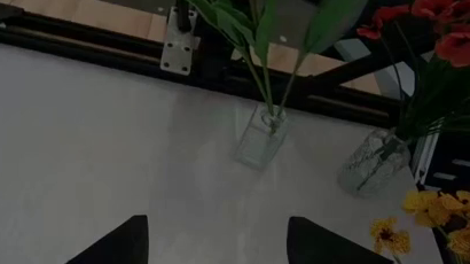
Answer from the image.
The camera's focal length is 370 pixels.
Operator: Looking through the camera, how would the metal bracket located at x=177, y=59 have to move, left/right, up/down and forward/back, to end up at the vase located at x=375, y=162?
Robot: right 28.2cm, down 17.5cm, back 10.2cm
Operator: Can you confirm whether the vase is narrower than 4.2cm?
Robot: no
